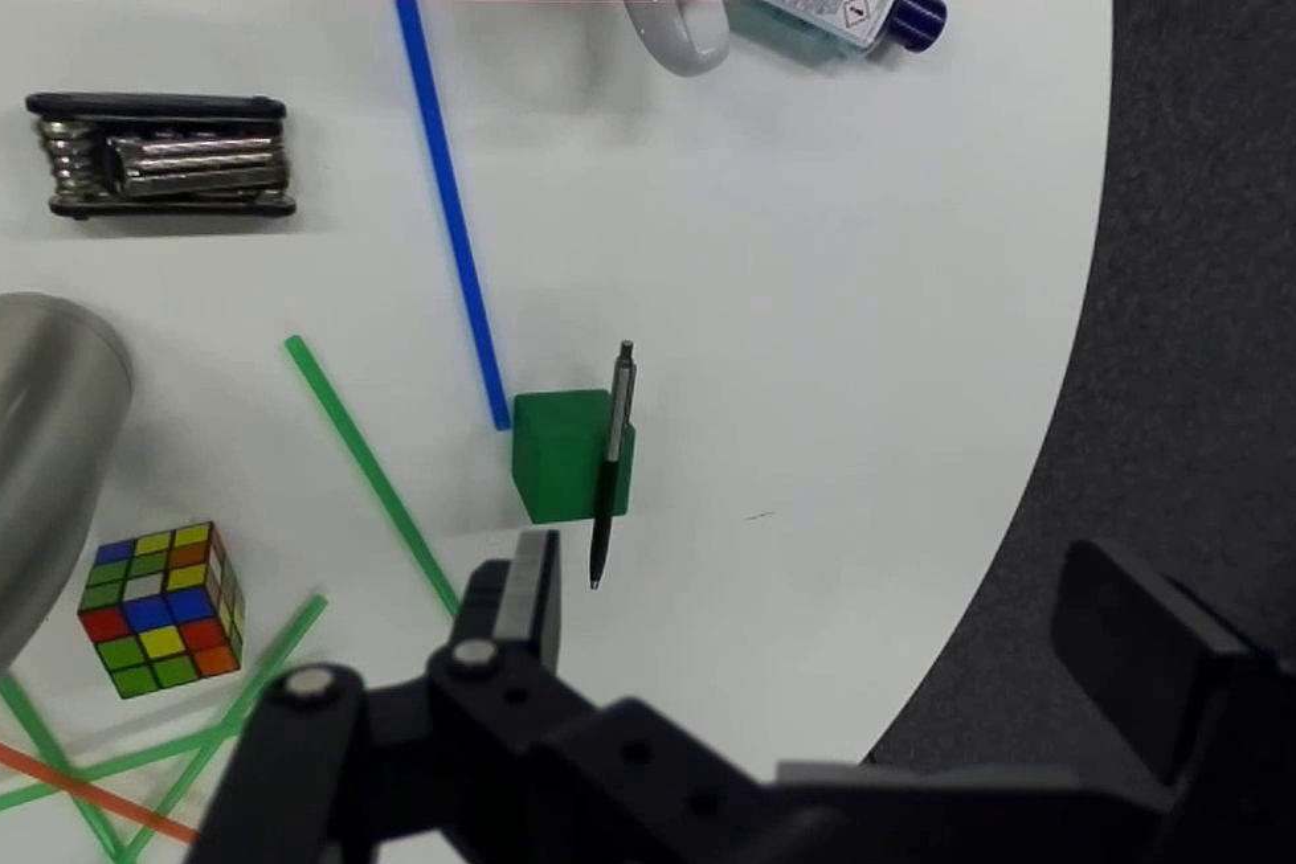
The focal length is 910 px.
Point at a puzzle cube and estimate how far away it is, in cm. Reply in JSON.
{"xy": [162, 610], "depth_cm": 40.2}
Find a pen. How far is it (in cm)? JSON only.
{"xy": [626, 352], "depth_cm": 40.6}
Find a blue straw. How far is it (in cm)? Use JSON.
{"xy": [485, 355], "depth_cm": 44.4}
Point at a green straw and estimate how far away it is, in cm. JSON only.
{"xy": [326, 394], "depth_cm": 42.8}
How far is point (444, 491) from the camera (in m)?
0.477
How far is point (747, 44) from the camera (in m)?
0.412
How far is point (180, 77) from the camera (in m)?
0.353
